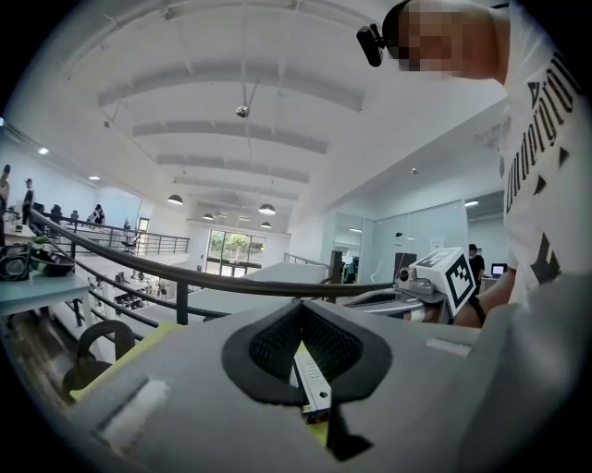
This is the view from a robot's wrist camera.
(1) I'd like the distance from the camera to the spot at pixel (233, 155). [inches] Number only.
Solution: 152.2
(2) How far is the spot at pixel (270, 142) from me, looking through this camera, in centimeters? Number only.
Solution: 320.8
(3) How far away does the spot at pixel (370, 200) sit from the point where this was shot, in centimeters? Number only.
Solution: 409.9
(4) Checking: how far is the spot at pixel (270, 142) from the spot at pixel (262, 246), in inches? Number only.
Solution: 187.6
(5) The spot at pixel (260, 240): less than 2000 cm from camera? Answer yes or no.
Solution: Yes
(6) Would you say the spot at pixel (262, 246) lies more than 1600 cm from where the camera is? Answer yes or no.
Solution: No
